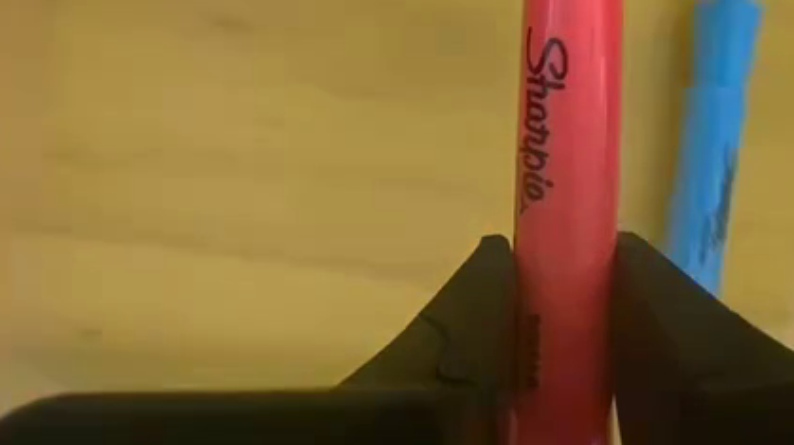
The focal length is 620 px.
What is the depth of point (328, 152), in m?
0.18
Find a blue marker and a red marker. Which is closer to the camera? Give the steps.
Blue marker: pixel (726, 12), depth ≈ 17.5 cm
Red marker: pixel (565, 231), depth ≈ 9.5 cm
Comparison: 9.5 < 17.5
Closer to the camera: red marker
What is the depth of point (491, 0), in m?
0.18
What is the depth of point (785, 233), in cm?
19.9
